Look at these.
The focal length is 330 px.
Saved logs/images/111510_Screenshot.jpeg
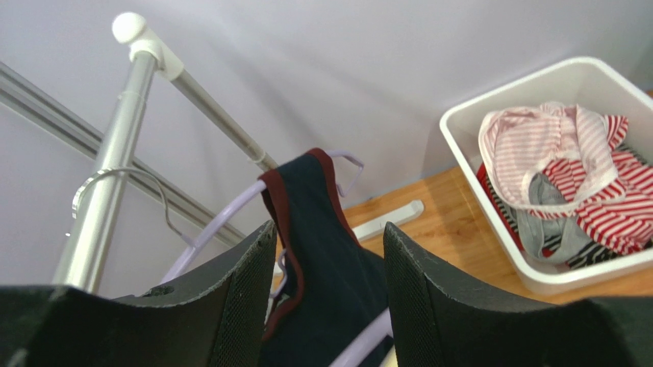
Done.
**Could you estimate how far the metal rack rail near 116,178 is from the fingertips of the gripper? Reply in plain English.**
I estimate 152 millimeters.

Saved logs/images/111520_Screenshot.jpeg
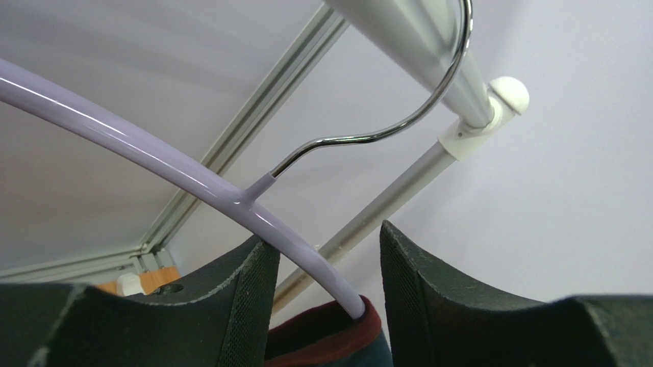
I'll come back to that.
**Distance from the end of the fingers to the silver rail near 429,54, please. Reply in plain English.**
I'd put it at 86 millimeters.

